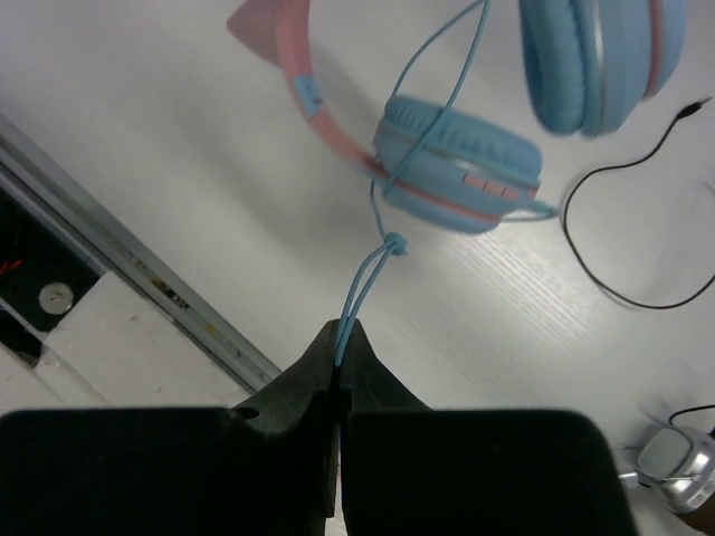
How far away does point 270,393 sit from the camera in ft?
0.280

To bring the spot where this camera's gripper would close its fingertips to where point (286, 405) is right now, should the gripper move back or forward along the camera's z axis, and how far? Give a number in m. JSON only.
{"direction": "back", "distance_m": 0.071}

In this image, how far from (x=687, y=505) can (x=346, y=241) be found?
34.4cm

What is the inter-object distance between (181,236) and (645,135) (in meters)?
0.446

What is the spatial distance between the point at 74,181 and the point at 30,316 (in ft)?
0.426

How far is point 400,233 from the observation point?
405 mm

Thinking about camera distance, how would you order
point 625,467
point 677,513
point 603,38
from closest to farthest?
point 603,38, point 677,513, point 625,467

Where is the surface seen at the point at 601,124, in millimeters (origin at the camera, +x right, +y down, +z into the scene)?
(116, -71, 211)

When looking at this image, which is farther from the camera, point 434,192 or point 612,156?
point 612,156

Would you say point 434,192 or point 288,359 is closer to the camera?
point 434,192

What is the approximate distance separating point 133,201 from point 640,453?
1.670 ft

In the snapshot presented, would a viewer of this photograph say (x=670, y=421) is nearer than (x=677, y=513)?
No

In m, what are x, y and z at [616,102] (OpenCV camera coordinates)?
(0.117, -0.078, 0.200)

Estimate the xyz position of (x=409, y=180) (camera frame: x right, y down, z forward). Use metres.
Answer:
(0.025, -0.046, 0.223)

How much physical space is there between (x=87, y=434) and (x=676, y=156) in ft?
1.683

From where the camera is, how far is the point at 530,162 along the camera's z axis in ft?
0.694

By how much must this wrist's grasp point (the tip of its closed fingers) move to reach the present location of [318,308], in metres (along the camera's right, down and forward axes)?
(-0.032, 0.015, 0.255)

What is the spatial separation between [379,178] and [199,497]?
222 mm

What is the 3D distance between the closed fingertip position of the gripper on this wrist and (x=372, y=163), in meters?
0.123

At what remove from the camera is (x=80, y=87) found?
41.1cm

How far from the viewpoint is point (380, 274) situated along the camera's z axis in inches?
15.96

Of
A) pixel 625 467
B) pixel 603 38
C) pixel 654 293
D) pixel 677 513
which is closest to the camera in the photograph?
pixel 603 38

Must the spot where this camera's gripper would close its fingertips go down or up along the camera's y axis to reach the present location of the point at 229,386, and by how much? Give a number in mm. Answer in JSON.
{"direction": "down", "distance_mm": 85}

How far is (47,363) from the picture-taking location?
1.313 ft

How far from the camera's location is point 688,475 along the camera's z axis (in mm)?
341

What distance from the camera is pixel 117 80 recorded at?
0.411 meters

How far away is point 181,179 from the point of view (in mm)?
408
